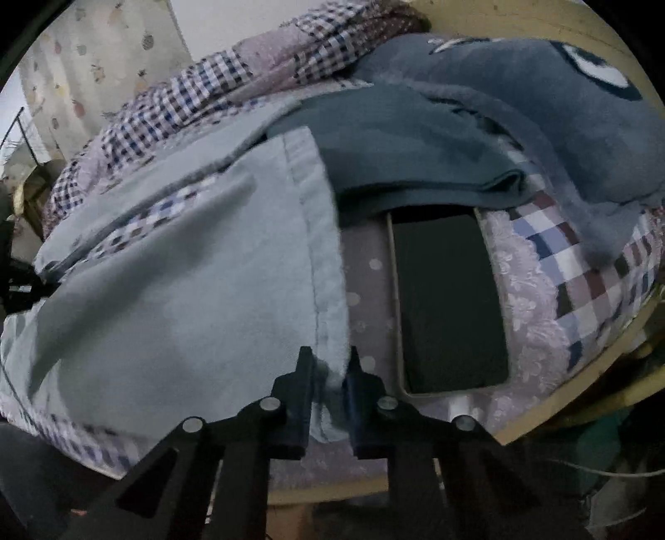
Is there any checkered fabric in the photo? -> Yes, there is.
I want to know how far the folded teal cloth at (407, 158) is from the pale trousers at (199, 283). Answer in centimetres. -> 18.8 cm
Given the folded teal cloth at (407, 158) and the black tablet at (449, 303), return the one closer to the camera. -> the black tablet
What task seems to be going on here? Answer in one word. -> Folding
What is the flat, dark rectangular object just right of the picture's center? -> A phone or tablet
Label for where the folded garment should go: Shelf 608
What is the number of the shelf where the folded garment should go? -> Shelf 608
